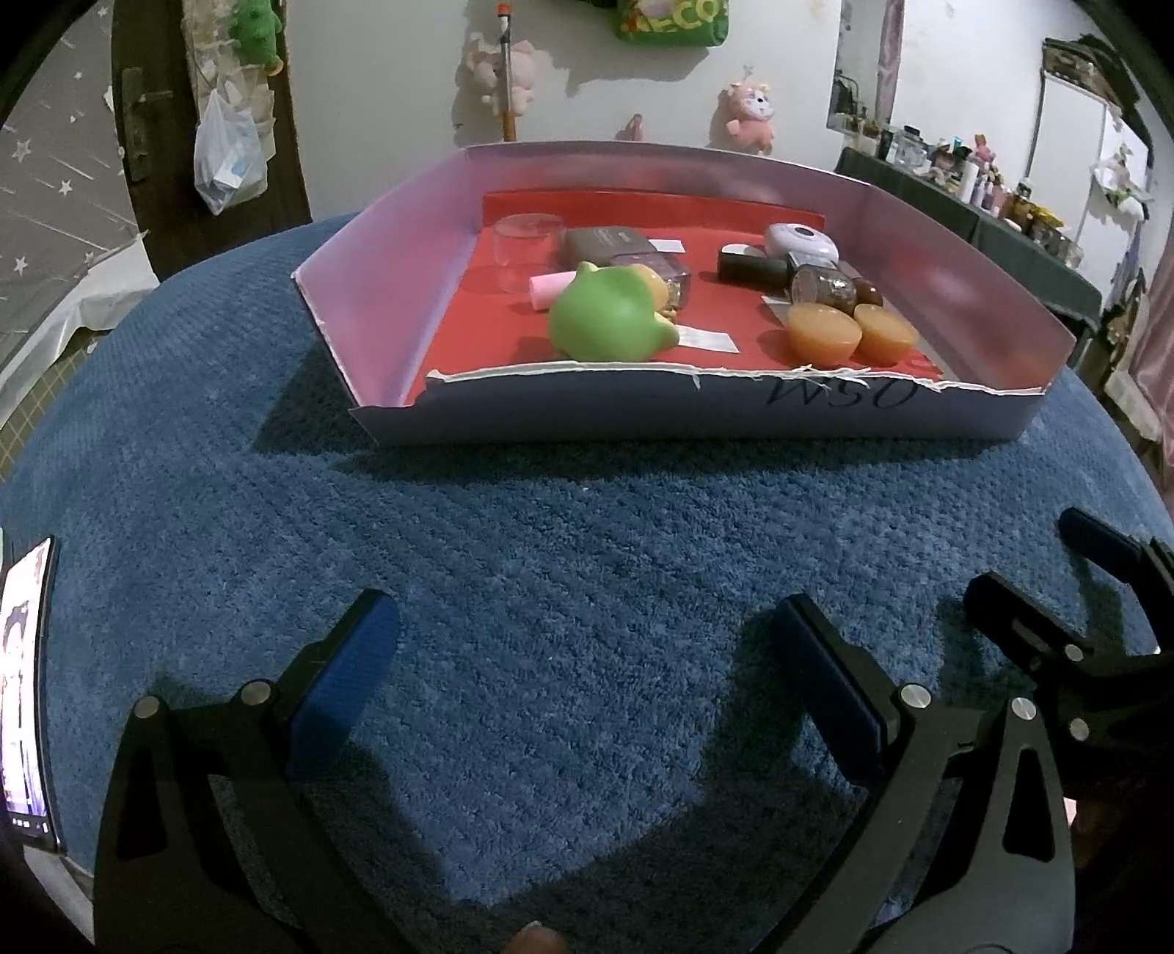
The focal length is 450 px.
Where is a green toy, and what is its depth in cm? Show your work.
Position in the image: (605, 316)
Opposite edges: (550, 311), (657, 313)
Apparent size = √((657 − 550)² + (313 − 311)²) = 107 px
True size ≈ 3.7 cm
Distance = focal length × true size ÷ apparent size = 450 × 3.7 ÷ 107 = 15.6 cm
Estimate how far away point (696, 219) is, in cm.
28.0
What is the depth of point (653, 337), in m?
0.15
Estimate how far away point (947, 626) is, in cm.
10.3
